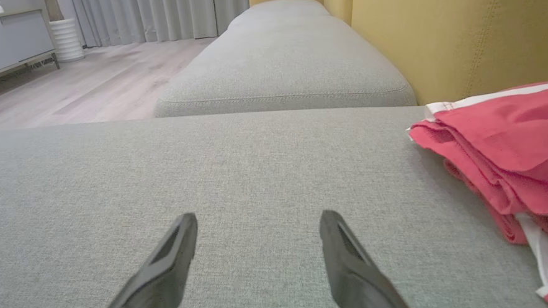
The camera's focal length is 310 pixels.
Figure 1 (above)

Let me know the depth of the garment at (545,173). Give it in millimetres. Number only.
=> 170
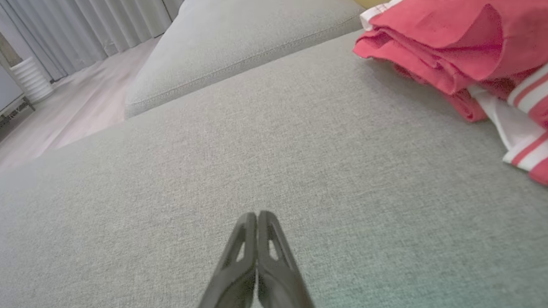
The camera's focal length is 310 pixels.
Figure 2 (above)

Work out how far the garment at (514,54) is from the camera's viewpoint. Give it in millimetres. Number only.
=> 156
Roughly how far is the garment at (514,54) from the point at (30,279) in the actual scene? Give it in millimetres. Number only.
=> 324
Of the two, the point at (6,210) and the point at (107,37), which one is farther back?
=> point at (107,37)
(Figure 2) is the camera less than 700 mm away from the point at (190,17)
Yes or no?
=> no
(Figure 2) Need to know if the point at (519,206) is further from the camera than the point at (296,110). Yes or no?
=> no
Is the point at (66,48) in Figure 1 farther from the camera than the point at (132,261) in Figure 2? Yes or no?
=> yes
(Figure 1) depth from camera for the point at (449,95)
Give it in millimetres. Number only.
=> 587
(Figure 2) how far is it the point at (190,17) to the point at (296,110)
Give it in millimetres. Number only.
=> 941
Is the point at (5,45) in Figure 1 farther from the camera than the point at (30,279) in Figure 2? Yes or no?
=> yes
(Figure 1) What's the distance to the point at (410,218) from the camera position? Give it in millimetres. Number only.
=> 214
